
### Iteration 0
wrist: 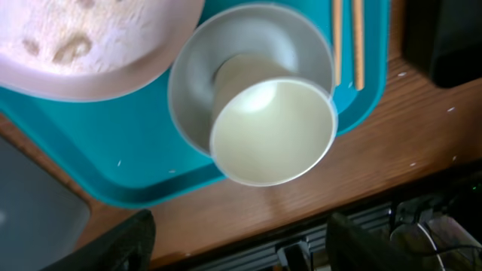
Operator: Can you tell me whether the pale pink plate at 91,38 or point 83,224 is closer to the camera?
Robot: The pale pink plate at 91,38, I think.

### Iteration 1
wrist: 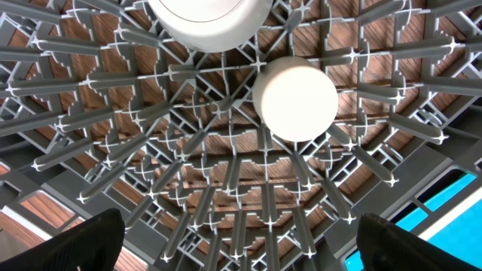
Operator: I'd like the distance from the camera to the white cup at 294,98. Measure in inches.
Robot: It's roughly 7.0 inches from the lens.
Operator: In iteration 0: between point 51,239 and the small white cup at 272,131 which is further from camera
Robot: The more distant is point 51,239.
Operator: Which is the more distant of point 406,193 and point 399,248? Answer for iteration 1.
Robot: Point 406,193 is the more distant one.
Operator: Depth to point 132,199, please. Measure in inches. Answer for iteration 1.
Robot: About 13.2 inches.
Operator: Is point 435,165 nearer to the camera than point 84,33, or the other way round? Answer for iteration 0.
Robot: Point 84,33, by the look of it.
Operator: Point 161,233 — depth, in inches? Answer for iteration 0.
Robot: Somewhere near 12.5 inches.
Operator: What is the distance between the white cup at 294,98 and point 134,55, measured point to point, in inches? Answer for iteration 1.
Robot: approx 8.2 inches
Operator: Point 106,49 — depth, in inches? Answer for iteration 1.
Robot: Roughly 11.2 inches from the viewpoint.
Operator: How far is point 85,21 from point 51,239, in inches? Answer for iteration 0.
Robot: Looks like 7.4 inches.
